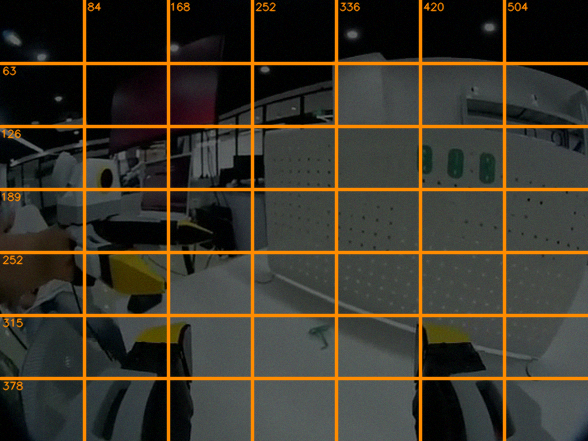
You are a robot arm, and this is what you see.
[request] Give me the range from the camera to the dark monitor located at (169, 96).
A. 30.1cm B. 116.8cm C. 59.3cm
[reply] C. 59.3cm
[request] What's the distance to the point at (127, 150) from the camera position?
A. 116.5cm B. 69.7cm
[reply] B. 69.7cm
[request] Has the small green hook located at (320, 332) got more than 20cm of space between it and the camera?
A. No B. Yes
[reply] B. Yes
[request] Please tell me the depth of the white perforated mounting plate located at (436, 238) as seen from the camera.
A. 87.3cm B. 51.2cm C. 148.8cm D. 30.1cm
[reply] D. 30.1cm
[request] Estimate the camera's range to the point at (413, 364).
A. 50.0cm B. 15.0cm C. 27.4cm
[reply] C. 27.4cm
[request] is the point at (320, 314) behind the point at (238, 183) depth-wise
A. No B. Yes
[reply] A. No
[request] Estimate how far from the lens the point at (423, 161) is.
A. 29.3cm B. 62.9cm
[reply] A. 29.3cm
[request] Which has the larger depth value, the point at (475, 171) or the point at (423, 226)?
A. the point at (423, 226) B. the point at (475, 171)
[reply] A. the point at (423, 226)
